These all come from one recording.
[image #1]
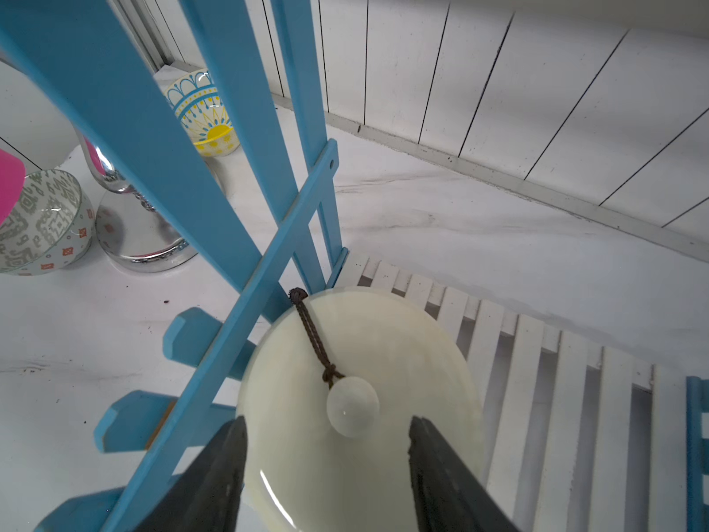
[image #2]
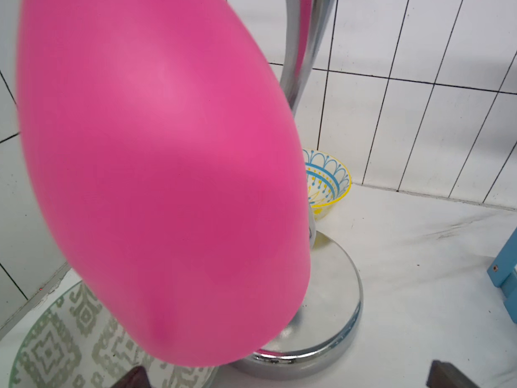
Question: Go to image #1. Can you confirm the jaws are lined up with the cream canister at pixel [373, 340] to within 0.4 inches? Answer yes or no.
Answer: No

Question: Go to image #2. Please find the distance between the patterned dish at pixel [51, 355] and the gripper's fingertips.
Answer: Approx. 6.3 inches

